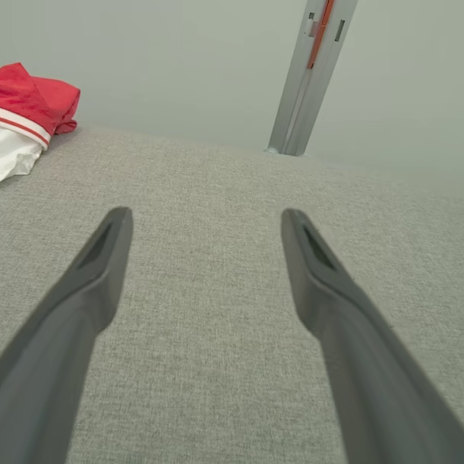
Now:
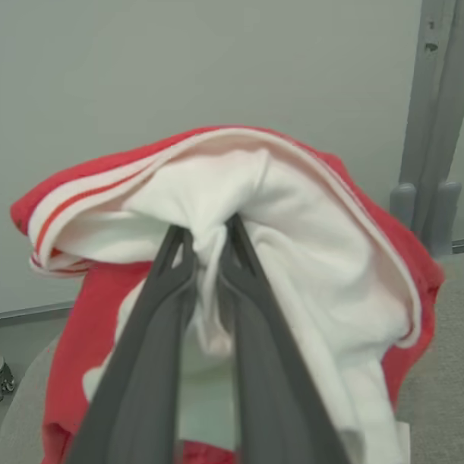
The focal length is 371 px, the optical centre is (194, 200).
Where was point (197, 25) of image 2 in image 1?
out of view
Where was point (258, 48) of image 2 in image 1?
out of view
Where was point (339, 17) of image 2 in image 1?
out of view
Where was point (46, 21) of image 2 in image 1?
out of view
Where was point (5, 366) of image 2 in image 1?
out of view
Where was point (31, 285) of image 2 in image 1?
out of view
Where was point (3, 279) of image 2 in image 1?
out of view
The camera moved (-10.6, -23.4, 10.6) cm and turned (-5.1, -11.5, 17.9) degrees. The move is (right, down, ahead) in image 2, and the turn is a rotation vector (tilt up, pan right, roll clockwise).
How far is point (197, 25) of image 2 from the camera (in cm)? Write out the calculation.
Match in image 1: out of view, so can't triangulate
Estimated depth ≈ 45.6 cm
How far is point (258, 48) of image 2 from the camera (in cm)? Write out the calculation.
Match in image 1: out of view, so can't triangulate
Estimated depth ≈ 47.3 cm
